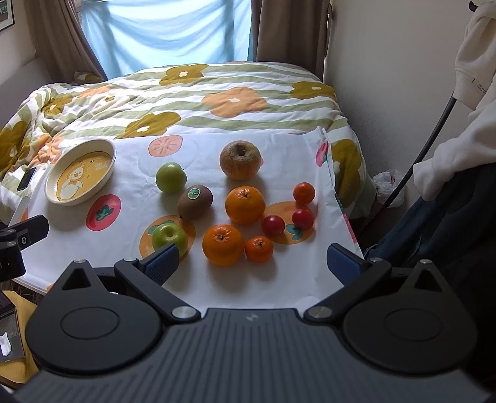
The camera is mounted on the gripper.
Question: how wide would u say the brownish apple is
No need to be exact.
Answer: About 7 centimetres

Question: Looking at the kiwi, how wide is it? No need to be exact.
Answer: About 6 centimetres

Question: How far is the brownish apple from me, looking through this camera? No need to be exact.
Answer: About 39 centimetres

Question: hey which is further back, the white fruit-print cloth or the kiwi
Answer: The kiwi

